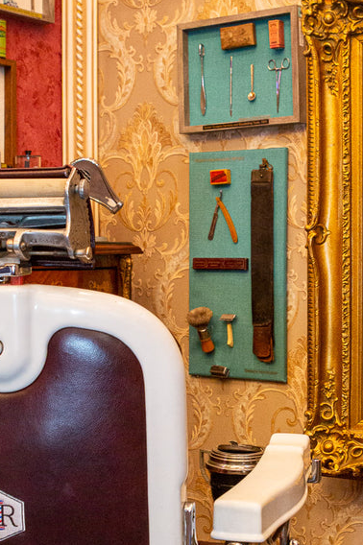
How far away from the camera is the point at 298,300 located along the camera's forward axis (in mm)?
2881

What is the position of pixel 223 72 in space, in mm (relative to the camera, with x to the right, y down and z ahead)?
(131, -625, 3013)

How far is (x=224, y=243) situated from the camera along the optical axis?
301cm

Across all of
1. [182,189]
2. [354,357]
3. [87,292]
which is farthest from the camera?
[182,189]

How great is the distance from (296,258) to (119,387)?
5.56 ft

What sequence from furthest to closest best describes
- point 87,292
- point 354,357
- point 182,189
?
point 182,189, point 354,357, point 87,292

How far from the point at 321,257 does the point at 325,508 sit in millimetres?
754

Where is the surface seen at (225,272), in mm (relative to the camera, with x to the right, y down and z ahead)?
(137, -1, 3006)

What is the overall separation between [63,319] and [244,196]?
1.77 m

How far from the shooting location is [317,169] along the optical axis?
106 inches

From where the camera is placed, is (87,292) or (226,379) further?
(226,379)

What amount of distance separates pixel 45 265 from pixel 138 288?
177 cm

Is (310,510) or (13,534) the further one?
(310,510)

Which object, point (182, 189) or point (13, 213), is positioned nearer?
point (13, 213)

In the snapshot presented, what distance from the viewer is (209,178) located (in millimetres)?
3039

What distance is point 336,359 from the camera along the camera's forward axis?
2.66 meters

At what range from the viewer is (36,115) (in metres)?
3.27

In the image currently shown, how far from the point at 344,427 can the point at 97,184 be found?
1.46 m

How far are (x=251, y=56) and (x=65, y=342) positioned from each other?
1883mm

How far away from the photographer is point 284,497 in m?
1.44

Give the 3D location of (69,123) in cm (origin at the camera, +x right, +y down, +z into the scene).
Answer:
(-38, -52, 337)

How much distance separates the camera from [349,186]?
2.67 metres

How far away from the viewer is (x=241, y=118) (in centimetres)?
296
